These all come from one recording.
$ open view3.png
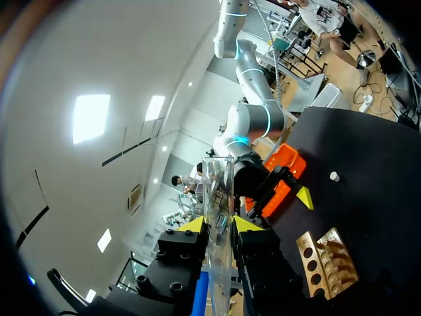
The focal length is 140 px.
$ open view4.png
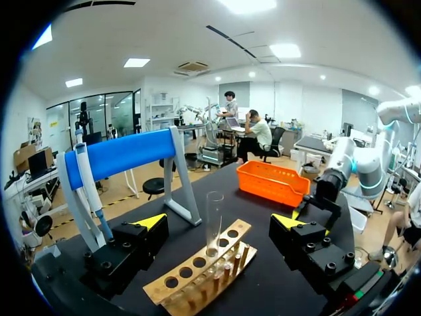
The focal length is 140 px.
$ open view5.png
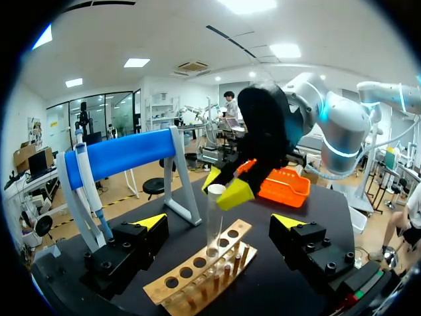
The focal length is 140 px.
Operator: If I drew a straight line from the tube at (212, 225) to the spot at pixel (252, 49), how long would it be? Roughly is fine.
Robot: Approx. 3.4 m
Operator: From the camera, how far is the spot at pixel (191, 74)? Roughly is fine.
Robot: Approx. 4.4 m
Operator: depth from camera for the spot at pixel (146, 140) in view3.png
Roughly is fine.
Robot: Approx. 3.3 m
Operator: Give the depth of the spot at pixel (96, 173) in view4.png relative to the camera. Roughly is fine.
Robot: Approx. 0.2 m
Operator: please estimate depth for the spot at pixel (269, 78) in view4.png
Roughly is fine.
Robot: Approx. 4.3 m
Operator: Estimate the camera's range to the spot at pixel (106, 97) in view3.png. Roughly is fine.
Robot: Approx. 1.3 m
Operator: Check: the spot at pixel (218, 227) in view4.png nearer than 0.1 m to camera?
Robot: No
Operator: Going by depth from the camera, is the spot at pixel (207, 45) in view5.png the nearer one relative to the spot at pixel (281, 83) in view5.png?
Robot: Yes
